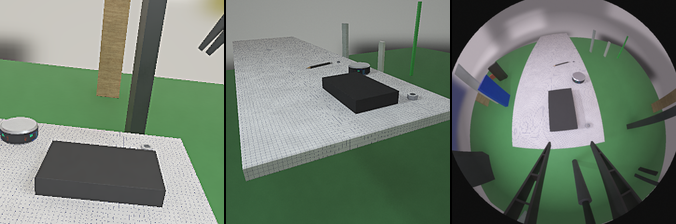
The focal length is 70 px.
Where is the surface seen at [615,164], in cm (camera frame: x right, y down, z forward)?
(101.9, 103.5, 93.2)

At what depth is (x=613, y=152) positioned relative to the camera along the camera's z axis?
102.0 centimetres

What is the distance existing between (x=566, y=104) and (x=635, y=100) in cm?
210.4

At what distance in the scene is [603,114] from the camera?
1248 mm

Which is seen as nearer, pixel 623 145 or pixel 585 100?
pixel 585 100

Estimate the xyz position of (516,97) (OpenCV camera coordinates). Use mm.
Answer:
(-340, -101, 442)

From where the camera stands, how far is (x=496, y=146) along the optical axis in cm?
113.0

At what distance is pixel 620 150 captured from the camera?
1.014 metres

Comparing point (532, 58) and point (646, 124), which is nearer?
point (532, 58)

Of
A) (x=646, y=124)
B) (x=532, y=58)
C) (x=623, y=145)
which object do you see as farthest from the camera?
(x=623, y=145)

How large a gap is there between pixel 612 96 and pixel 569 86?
1383mm

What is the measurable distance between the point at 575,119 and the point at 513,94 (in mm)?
1819

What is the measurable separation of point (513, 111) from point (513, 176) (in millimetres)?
1765

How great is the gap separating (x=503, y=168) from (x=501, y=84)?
95.90 inches

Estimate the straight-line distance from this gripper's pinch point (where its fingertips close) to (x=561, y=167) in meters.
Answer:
1.280

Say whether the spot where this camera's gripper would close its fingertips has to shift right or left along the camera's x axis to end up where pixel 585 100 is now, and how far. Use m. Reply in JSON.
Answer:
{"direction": "right", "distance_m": 0.111}

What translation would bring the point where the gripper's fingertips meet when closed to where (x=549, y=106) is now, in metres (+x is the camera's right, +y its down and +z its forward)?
(-0.083, -0.077, 0.260)

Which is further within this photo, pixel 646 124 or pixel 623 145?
pixel 623 145

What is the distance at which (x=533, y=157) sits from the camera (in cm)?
107.9

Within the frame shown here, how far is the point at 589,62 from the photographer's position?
1701 mm

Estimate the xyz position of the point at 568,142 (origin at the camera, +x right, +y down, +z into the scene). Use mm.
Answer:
(21, 154, 345)

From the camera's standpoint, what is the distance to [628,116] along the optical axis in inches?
47.17

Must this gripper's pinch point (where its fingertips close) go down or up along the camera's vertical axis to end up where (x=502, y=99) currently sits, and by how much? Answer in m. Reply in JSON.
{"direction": "up", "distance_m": 0.321}

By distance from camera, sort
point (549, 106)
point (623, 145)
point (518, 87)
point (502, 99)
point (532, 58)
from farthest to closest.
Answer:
point (502, 99) > point (623, 145) > point (532, 58) > point (518, 87) > point (549, 106)

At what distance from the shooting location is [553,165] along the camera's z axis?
3.380ft

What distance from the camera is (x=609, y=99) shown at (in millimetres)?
1337

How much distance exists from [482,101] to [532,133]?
2522 mm
